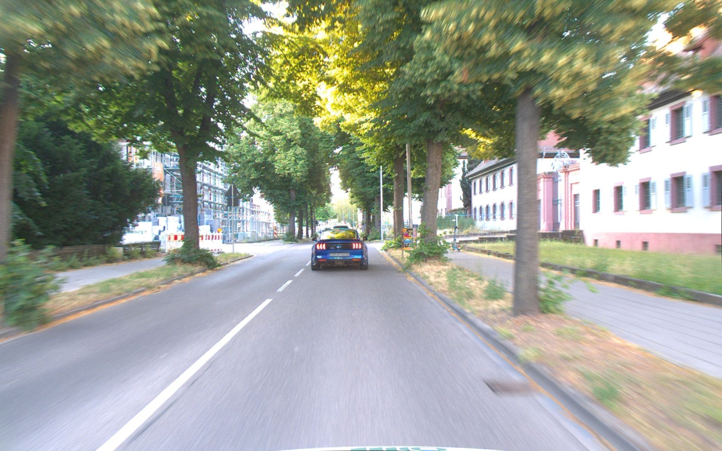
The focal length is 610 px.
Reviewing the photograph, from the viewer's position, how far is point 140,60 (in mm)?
9364

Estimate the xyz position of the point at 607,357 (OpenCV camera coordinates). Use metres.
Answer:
(2.61, 1.41, 6.59)

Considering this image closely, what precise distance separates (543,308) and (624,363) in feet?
9.51

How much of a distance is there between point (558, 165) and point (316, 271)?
119 feet

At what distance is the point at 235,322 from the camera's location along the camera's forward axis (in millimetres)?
9872

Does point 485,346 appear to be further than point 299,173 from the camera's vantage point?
No

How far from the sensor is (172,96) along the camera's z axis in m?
20.6

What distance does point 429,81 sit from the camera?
14727 millimetres

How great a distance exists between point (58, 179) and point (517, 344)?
22291 millimetres

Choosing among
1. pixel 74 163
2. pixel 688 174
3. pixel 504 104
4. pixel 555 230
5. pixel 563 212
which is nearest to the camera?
pixel 504 104

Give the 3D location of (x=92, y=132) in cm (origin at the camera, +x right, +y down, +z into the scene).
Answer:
(-1007, -314, 2225)

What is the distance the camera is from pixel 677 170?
27875 millimetres

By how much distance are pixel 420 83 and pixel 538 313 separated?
25.0 feet

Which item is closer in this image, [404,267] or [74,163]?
[404,267]

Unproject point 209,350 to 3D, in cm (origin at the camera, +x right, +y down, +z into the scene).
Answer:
(-199, 155, 767)

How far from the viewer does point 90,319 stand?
10982mm

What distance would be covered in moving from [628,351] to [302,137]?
53.9 meters

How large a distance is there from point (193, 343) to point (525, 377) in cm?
438

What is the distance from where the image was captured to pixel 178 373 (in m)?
6.55

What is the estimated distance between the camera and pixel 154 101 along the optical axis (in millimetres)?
20296

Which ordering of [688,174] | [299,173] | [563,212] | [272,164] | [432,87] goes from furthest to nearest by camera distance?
[272,164] > [299,173] > [563,212] > [688,174] > [432,87]

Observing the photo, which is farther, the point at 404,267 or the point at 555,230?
the point at 555,230

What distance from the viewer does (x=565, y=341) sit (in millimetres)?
7366
